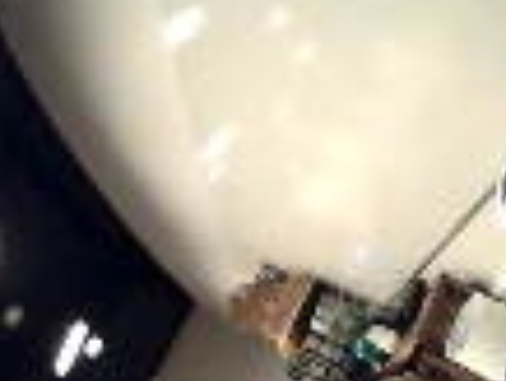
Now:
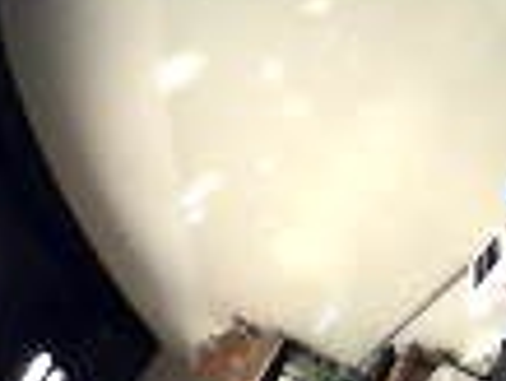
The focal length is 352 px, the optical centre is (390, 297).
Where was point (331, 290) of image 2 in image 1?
[358, 227]
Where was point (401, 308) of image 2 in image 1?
[429, 238]
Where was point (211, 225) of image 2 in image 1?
[231, 178]
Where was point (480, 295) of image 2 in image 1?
out of view
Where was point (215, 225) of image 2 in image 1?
[234, 170]
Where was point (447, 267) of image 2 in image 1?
[475, 189]
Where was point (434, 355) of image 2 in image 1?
[464, 286]
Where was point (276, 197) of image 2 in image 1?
[292, 132]
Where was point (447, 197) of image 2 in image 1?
[470, 112]
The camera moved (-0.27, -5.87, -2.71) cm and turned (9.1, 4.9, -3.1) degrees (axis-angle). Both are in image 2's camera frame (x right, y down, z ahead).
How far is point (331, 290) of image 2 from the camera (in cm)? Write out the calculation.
Same point in image 1: (358, 227)
Lens distortion: small
With the camera's turn undone = (358, 227) rotated by (-9.1, -4.9, 3.1) degrees = (331, 281)
Disparity in y = 281 - 290 = -9 px, too small to triangulate
Depth ~ 171.0 cm
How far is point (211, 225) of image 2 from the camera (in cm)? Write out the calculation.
Same point in image 1: (231, 178)
Lens distortion: too large to triangulate
Depth ~ 174.1 cm
